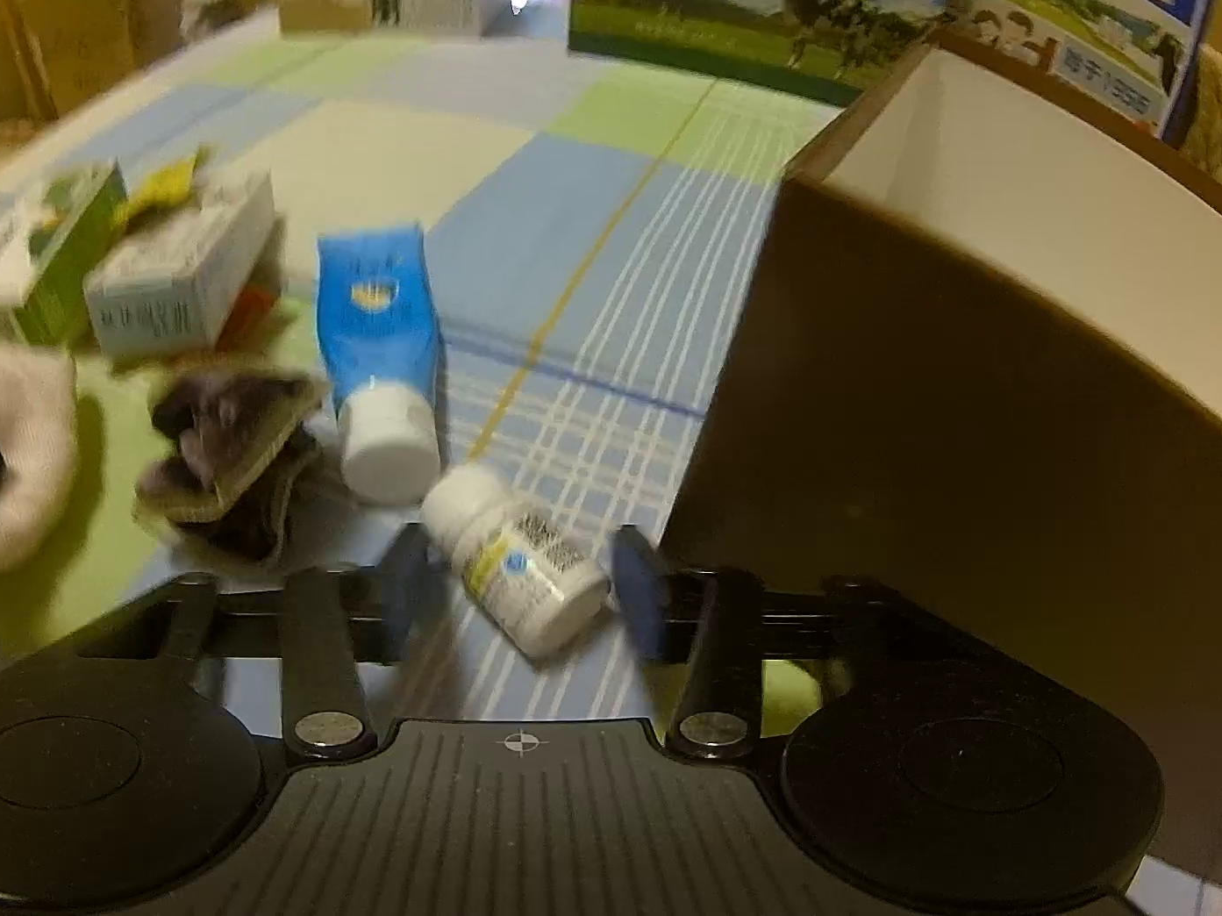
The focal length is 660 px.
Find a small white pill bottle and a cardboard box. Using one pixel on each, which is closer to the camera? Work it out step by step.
Small white pill bottle: at (519, 569), depth ≈ 14.7 cm
Cardboard box: at (163, 292), depth ≈ 17.1 cm
Comparison: 14.7 < 17.1
Answer: small white pill bottle
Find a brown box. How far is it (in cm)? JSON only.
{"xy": [968, 398], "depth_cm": 8.5}
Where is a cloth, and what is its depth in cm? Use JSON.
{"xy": [12, 395], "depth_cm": 15.4}
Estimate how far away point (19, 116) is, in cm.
105.7
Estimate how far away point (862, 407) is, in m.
0.101
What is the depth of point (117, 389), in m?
0.213
